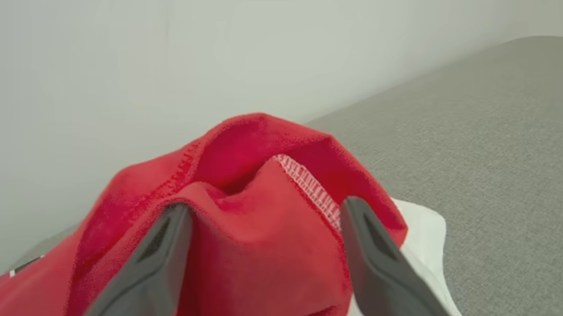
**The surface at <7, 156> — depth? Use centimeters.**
32.1 cm

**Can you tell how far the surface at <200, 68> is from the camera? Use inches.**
16.0 in

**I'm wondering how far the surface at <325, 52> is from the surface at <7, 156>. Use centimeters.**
37.5 cm

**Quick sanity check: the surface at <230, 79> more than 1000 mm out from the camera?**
No

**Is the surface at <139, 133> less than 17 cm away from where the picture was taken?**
No

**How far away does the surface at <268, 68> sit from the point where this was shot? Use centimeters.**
45.8 cm

